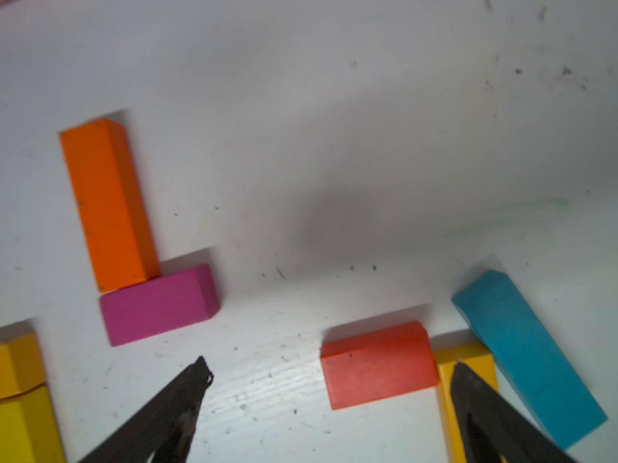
1. Whats the length of the magenta block @ (174,301)
Tell me briefly.
The object referred to as the magenta block @ (174,301) is roughly 6.3 cm long.
2. Determine the physical width of the magenta block @ (174,301). Tell me briefly.
To fit around the magenta block @ (174,301), the fingers should spread 2.8 cm.
3. Looking at this picture, how long is the red block @ (377,365)? Tell me briefly.
Lengthwise, the red block @ (377,365) comes in at around 5.8 cm.
4. I'm wondering how far the magenta block @ (174,301) is from the orange block @ (94,143). Tell me briefly.
The Euclidean distance from the orange block @ (94,143) to the magenta block @ (174,301) measures 9.5 cm.
5. What depth would a depth sensor at the camera report for the orange block @ (94,143)? Tell me briefly.
In this image, the depth of the orange block @ (94,143) is roughly 14.7 cm.
